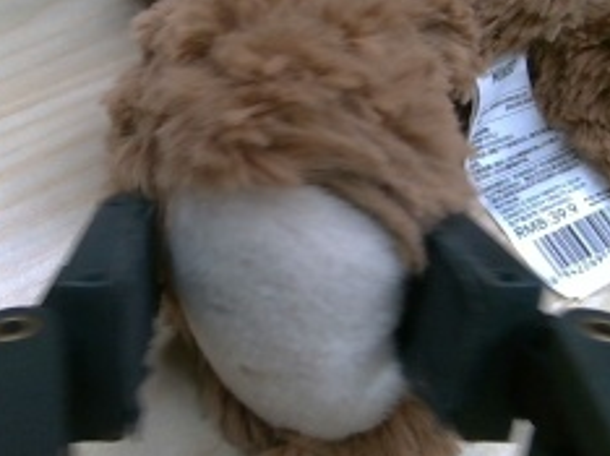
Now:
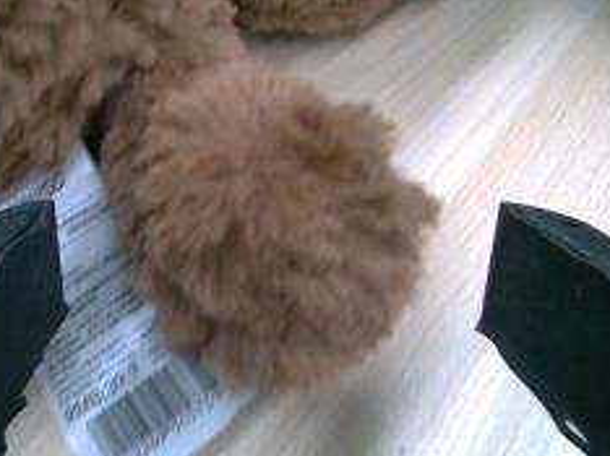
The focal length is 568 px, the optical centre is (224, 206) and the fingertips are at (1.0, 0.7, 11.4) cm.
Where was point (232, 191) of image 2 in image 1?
out of view
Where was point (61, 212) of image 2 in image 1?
[504, 91]
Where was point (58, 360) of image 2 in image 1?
[501, 196]
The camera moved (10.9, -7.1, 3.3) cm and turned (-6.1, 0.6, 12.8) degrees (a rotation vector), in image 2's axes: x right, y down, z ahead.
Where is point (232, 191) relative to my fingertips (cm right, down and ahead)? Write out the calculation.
Same point in image 1: out of view, so can't triangulate
Depth ≈ 10.1 cm
Right of the camera = (x − centre x) × depth / focal length = (232 − 224) × 10.1 / 568 = 0.1 cm
Down from the camera = (y − centre y) × depth / focal length = (191 − 206) × 10.1 / 568 = -0.3 cm
From the fingertips = (right, down, depth) − fingertips = (0.1, -0.3, 10.1) − (1.0, 0.7, 11.4) = (-0.9, -1.0, -1.3) cm
Between the fingers? maybe
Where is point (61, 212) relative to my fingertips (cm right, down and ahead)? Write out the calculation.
Same point in image 1: (504, 91)
Lens distortion: small
Corrected for the turn = (504, 91) rotated by (6.1, -0.6, -12.8) degrees = (466, -33)
Parallax in x = 466 − 61 = 405 px
Pixels from centre = 466 − 224 = 242 px
Depth = (focal length × move right − pixels from centre × move ahead) / parallax = (568 × 10.9 − 242 × 3.3) / 405 = (6191.2 − 798.6) / 405 = 5392.6 / 405 = 13.3 cm
Right of the camera = (x − centre x) × depth / focal length = (61 − 224) × 13.3 / 568 = -3.8 cm
Down from the camera = (y − centre y) × depth / focal length = (212 − 206) × 13.3 / 568 = 0.1 cm
From the fingertips = (right, down, depth) − fingertips = (-3.8, 0.1, 13.3) − (1.0, 0.7, 11.4) = (-4.8, -0.6, 1.9) cm
Between the fingers? no
